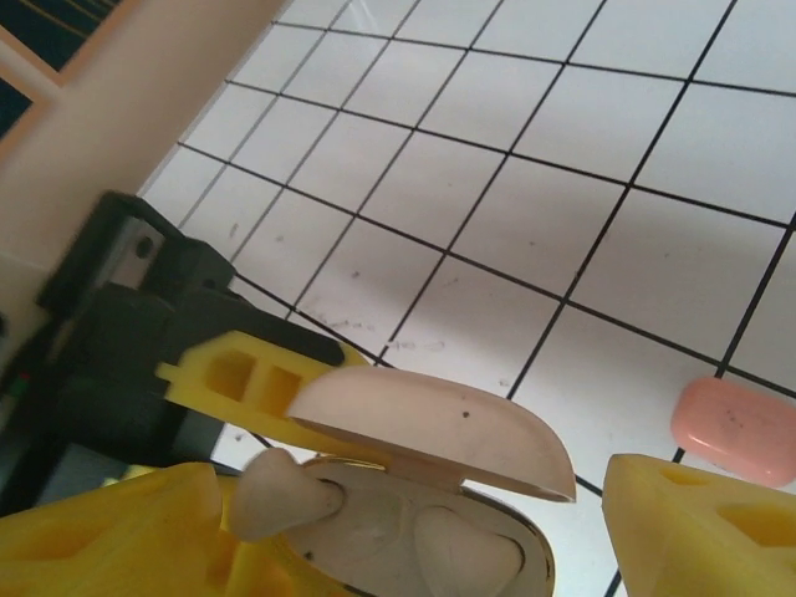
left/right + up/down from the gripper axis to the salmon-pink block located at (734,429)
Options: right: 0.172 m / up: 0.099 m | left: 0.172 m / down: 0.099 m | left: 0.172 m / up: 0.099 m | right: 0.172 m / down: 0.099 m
right: 0.172 m / down: 0.099 m
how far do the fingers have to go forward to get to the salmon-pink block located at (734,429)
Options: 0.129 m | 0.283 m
0.129 m
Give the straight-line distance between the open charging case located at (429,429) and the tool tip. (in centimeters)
1.4 cm
